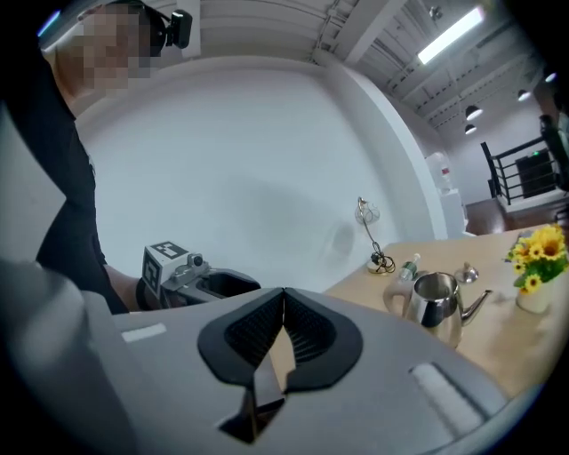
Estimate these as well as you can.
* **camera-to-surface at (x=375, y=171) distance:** 0.923 metres.
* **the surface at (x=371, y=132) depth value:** 0.919 metres.
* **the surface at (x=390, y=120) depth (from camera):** 0.774 metres.
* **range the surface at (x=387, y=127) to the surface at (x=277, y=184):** 1.040 metres.
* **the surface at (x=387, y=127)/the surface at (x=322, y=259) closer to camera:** The surface at (x=322, y=259).
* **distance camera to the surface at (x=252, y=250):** 0.590 metres.
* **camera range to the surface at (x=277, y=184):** 0.669 metres.
